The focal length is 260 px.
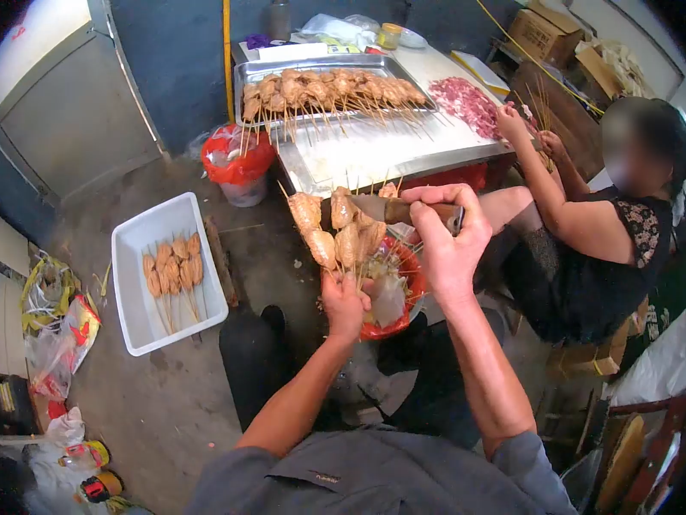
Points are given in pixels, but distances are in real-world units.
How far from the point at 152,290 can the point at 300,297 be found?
47.1cm

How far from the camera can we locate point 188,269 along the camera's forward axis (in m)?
0.59

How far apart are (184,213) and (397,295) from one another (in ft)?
2.01

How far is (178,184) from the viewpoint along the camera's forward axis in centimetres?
96.8

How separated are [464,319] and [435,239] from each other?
3.56 inches

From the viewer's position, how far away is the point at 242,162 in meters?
0.71

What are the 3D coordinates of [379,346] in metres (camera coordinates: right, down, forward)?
(0.120, 0.288, 0.815)

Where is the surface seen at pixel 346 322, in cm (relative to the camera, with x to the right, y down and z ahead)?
(0.5, 9.8, 39.3)

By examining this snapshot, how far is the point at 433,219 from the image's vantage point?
0.23 metres

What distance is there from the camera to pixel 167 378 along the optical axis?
65.7 cm

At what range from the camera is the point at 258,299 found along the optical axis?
833 mm

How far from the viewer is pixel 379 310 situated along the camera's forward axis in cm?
64.0

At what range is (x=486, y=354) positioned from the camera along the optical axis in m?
0.24

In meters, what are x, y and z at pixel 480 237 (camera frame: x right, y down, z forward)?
(0.125, -0.019, 0.217)

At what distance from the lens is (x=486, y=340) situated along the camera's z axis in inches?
9.49

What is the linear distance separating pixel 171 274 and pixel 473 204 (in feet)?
2.16

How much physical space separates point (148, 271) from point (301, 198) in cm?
49.5

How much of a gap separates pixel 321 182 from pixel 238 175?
1.272 ft
